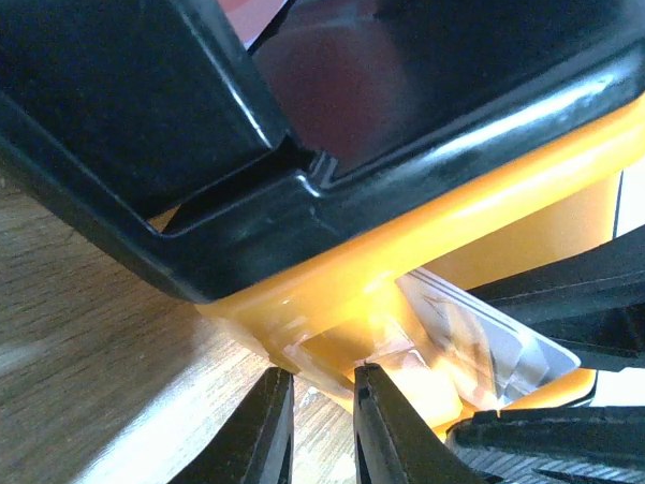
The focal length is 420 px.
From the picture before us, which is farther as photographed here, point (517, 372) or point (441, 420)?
point (441, 420)

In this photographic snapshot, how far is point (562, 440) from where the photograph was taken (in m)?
0.07

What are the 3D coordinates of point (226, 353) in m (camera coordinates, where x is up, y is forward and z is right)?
(-0.029, 0.108, -0.024)

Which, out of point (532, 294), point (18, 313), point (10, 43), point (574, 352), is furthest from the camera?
point (574, 352)

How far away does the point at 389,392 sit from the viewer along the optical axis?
0.08 m

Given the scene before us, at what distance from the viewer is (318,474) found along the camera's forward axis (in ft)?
0.51

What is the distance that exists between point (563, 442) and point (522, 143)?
0.06m

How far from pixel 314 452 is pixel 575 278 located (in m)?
0.11

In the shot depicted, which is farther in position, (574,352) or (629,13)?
(574,352)

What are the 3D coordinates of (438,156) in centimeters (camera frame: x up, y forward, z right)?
(1.0, 4.7, 1.3)

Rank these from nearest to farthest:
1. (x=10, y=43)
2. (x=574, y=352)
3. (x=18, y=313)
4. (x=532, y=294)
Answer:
(x=10, y=43) < (x=18, y=313) < (x=532, y=294) < (x=574, y=352)

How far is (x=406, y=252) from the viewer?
0.190 ft

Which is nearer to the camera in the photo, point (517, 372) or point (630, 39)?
point (630, 39)

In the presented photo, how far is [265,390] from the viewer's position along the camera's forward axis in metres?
0.08

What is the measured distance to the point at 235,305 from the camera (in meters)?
0.06

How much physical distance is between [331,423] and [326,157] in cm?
13.5

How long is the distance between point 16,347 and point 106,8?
0.195ft

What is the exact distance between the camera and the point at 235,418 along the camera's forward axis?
0.07 meters

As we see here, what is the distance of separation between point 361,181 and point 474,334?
48 mm

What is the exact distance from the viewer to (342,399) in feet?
0.31

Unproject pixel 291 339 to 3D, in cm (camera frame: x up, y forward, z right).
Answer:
(-1.6, 6.8, -0.5)

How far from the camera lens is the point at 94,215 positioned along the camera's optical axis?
0.04m

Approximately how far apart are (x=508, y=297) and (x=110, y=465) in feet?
0.29
